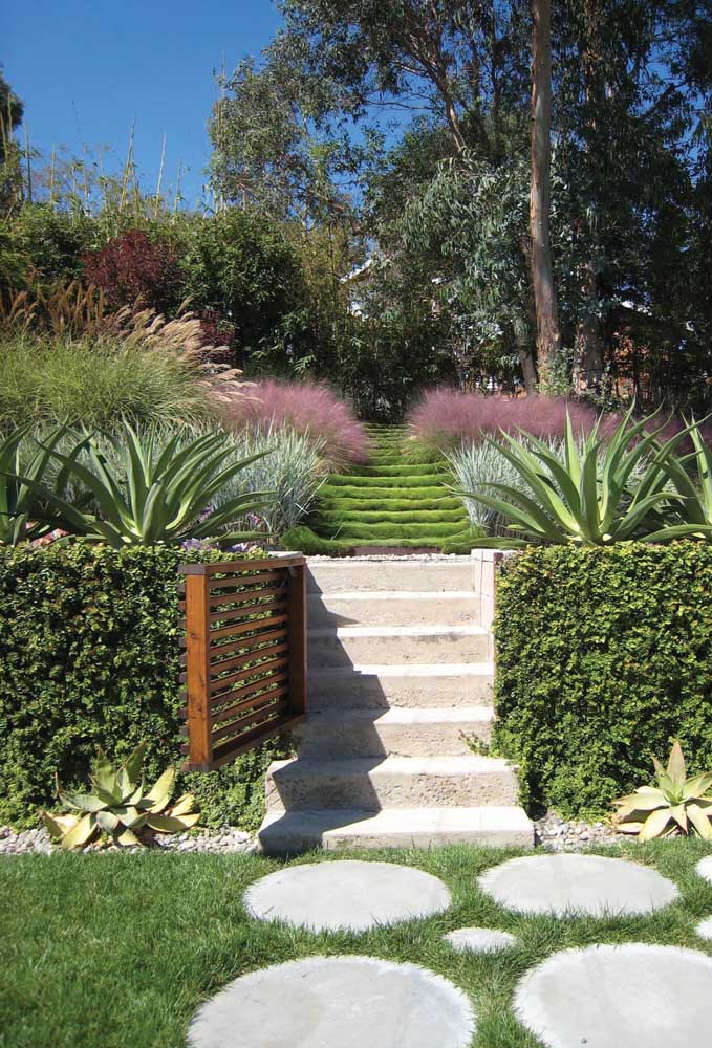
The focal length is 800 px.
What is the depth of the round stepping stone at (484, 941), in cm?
281.1
